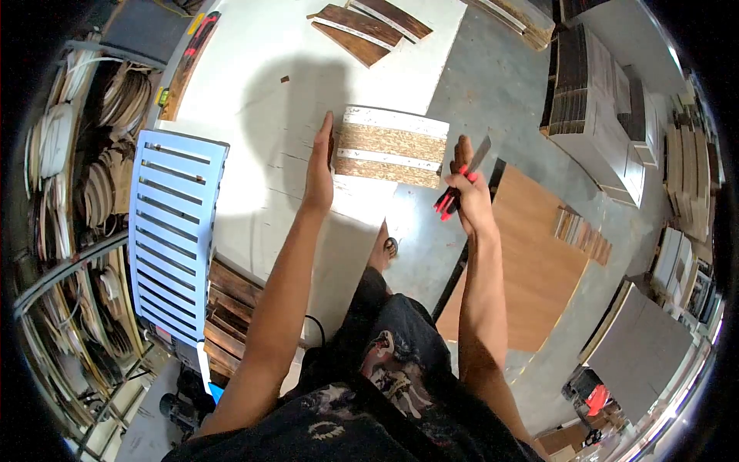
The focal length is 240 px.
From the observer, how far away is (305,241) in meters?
0.352

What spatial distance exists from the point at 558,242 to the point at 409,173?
1.318 metres

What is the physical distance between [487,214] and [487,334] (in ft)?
0.640

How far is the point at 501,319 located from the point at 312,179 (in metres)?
0.369

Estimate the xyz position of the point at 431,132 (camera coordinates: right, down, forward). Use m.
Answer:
(0.107, -0.190, 0.372)

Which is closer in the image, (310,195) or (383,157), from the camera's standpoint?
(310,195)

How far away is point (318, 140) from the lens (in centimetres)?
30.6

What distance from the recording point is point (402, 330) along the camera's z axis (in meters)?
0.524

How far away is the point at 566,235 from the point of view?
1107 millimetres

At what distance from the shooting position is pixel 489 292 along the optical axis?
34.3 centimetres

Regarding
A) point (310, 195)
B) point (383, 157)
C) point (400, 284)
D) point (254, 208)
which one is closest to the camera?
point (310, 195)

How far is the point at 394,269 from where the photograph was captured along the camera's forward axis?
1359mm

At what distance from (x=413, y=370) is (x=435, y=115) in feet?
4.266

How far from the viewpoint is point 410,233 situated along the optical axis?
133.4 cm

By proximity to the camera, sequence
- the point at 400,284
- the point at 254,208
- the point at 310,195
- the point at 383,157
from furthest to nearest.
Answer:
the point at 400,284, the point at 254,208, the point at 383,157, the point at 310,195

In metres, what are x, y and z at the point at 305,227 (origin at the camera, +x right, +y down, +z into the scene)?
(-0.096, -0.021, 0.347)

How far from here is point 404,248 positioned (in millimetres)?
1344

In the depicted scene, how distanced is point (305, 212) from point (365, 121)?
184mm

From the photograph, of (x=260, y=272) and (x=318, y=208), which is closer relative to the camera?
(x=318, y=208)

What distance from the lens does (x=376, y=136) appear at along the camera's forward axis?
374 mm

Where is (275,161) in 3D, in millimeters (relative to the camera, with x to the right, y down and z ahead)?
(-191, -164, 440)

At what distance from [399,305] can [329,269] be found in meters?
0.221

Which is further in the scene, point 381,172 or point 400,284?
point 400,284
